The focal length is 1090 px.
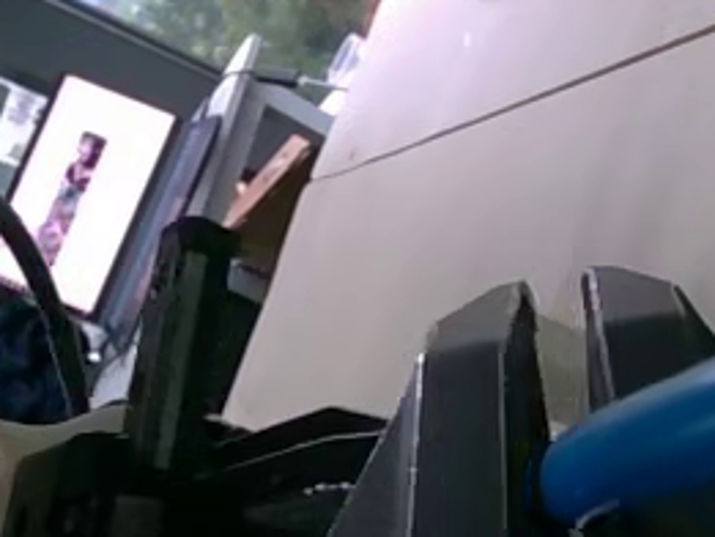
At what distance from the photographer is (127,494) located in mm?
169

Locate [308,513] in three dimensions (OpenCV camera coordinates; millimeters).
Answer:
(-7, 39, 173)

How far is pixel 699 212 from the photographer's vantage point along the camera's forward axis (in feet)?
0.851

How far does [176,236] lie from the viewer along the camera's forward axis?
0.624 feet

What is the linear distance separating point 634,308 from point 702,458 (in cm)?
2.7

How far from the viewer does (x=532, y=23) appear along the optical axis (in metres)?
0.418

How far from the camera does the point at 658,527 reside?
0.064m

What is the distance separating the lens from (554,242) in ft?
1.068

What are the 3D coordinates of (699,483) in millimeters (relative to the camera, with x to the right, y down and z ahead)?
(20, 12, 60)

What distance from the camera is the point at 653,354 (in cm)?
7.7

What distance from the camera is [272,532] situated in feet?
0.574

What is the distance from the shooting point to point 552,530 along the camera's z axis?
6.9 cm

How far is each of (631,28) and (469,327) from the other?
26.9cm

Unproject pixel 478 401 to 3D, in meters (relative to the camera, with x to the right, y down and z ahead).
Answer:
(0.009, 0.010, 0.078)
